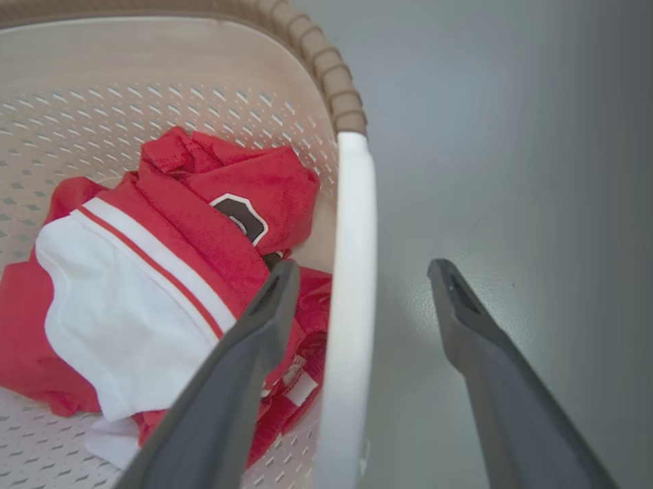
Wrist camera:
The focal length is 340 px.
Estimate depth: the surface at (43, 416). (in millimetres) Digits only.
219
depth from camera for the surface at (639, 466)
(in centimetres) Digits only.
18.5
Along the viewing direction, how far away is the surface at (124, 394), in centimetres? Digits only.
18.4
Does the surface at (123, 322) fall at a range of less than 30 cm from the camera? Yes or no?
yes
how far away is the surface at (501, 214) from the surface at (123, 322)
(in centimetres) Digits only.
23.6
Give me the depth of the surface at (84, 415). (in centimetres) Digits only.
22.4
